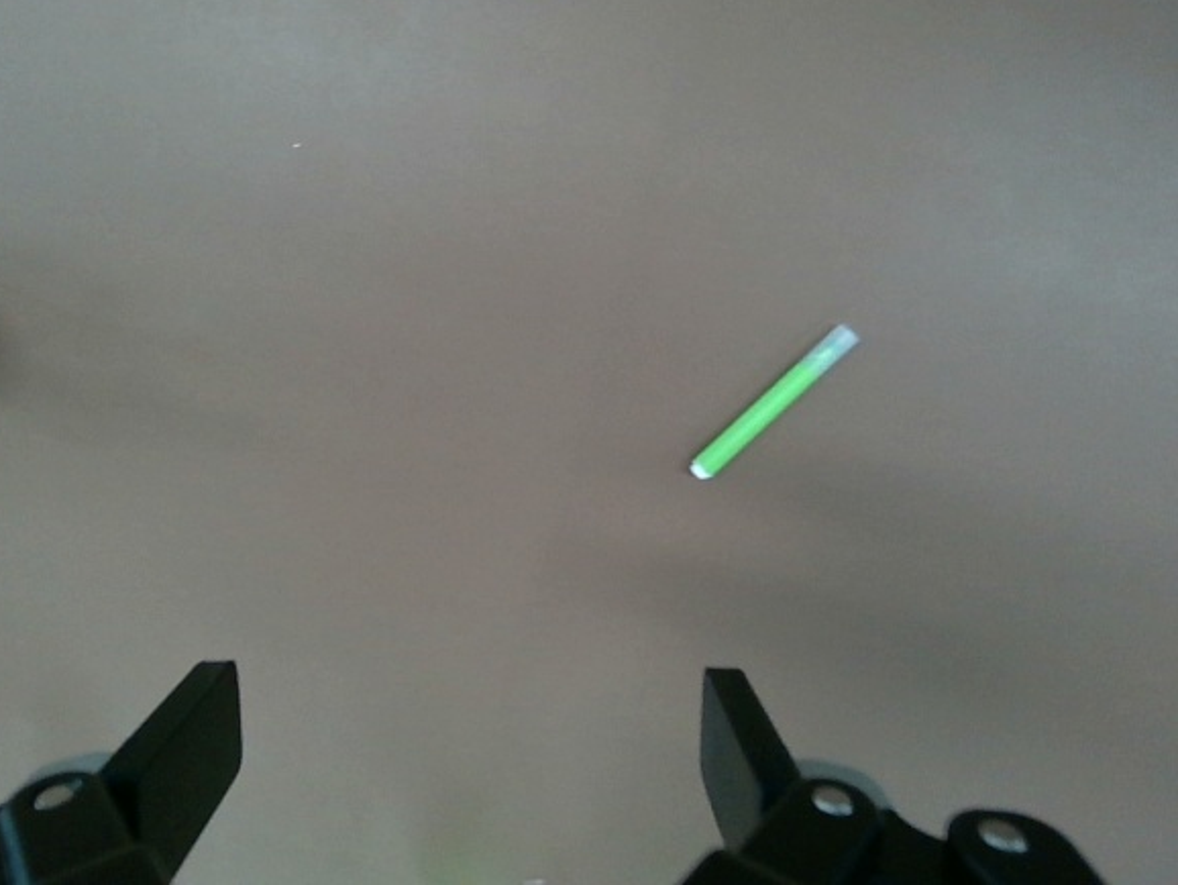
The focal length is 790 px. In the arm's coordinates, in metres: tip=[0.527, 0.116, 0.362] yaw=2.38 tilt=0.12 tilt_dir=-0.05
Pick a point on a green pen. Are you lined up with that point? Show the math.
Green pen: at (714, 457)
Where the gripper would land: (559, 382)
Offset right in the image ≈ 0.101 m
Offset up in the image ≈ -0.048 m
Image right, in the arm's axes = (cos(yaw), sin(yaw)) = (cos(2.38), sin(2.38)) = (-0.724, 0.690)
Image up, in the arm's axes = (-sin(yaw), cos(yaw)) = (-0.690, -0.724)
Move = offset right × image right + offset up × image up = 0.101 × (-0.724, 0.690) + (-0.048) × (-0.690, -0.724) = (-0.040, 0.104) m
Goal = tip + move = (0.527, 0.116) + (-0.040, 0.104) = (0.487, 0.220) m
Length of the move = √((-0.040)² + 0.104²) = 0.111 m
Lined up (within 0.02 m)? 0.111 ≥ 0.02, so no
